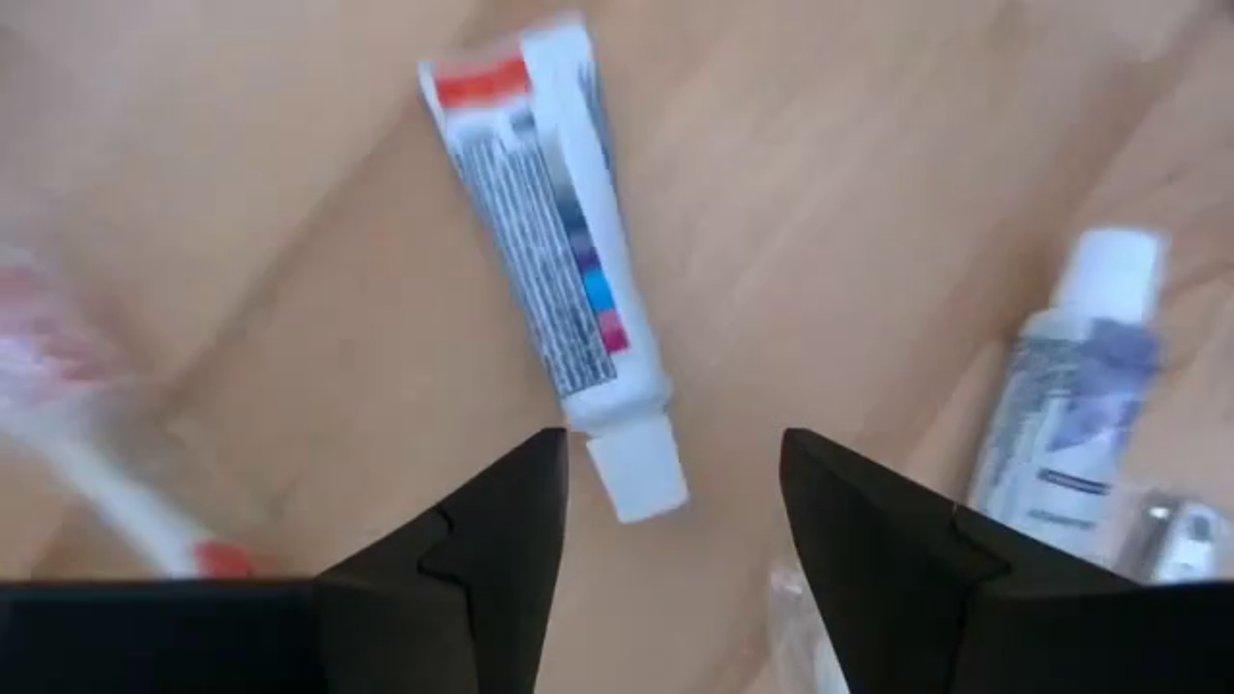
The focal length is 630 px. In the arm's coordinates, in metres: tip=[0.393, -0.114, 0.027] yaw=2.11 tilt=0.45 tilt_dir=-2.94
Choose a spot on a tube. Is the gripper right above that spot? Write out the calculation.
Tube: pixel (515, 105)
Going straight down, the gripper lands at: (663, 455)
Error right in the image ≈ -0.030 m
Error up in the image ≈ 0.071 m
Image right, in the arm's axes = (cos(yaw), sin(yaw)) = (cos(2.11), sin(2.11)) = (-0.513, 0.858)
Image up, in the arm's axes = (-sin(yaw), cos(yaw)) = (-0.858, -0.513)
Move = error right × image right + error up × image up = -0.030 × (-0.513, 0.858) + 0.071 × (-0.858, -0.513) = (-0.046, -0.062) m
New position = tip + move = (0.393, -0.114) + (-0.046, -0.062) = (0.347, -0.176) m
Length of the move = √((-0.046)² + (-0.062)²) = 0.077 m
Lined up (within 0.02 m)? 0.077 ≥ 0.02, so no
